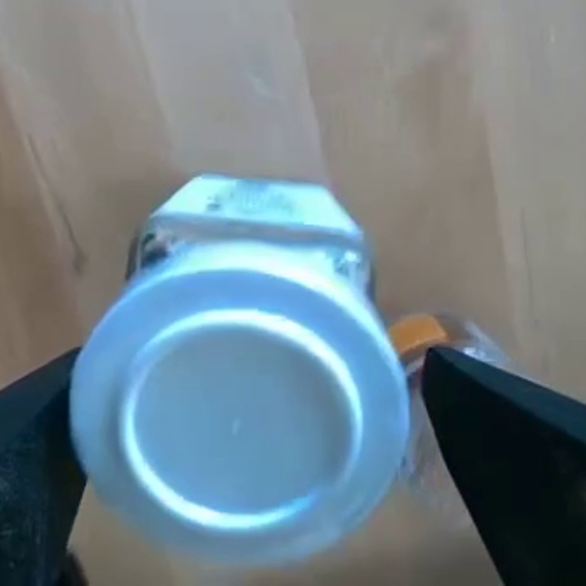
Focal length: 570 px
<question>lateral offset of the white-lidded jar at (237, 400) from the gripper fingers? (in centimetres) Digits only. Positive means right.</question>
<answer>-0.7</answer>
